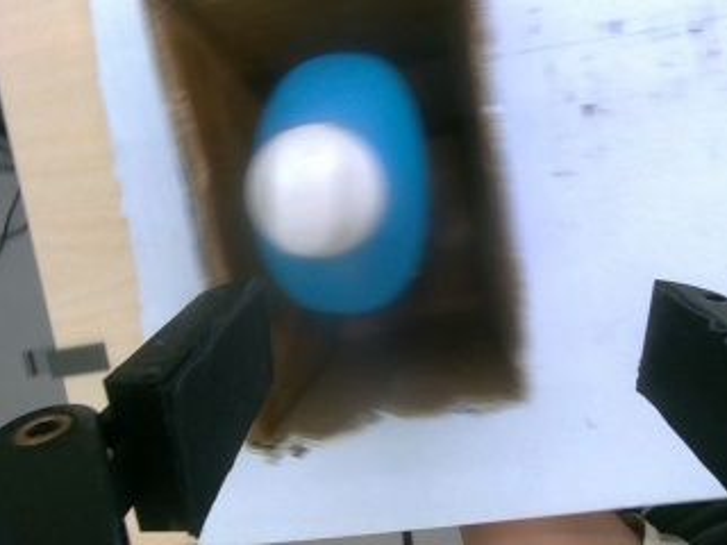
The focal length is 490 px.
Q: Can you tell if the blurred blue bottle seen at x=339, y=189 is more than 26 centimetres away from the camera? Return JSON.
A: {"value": false}
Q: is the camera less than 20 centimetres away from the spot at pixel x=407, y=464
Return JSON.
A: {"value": false}
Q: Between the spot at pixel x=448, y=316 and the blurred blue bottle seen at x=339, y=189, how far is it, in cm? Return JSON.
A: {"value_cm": 18.9}
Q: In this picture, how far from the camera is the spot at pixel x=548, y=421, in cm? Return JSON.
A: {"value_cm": 31.5}
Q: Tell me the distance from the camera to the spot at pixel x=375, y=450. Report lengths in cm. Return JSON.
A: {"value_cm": 33.6}
